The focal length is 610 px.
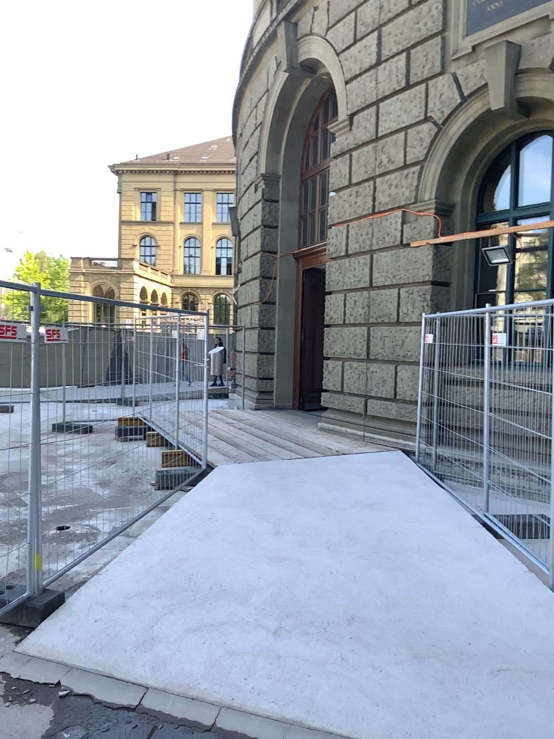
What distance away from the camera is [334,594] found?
12.5 feet

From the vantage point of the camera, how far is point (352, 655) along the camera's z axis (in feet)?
10.3

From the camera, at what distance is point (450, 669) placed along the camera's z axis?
3.03 m

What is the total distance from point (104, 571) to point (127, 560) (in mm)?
178

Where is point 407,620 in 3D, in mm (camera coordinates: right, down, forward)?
(746, 1475, 3494)

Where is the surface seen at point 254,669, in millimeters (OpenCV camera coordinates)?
(-108, 1524, 3035)

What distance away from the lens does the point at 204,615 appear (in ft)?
11.6

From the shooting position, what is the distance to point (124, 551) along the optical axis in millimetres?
4426

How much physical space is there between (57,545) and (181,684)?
6.90ft

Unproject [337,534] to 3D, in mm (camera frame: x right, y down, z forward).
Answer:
(480, 1341, 4770)

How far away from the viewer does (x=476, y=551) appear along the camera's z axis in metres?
4.52

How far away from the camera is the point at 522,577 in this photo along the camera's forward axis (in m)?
4.12

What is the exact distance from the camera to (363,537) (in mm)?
4723

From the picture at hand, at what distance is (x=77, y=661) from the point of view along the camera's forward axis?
305cm
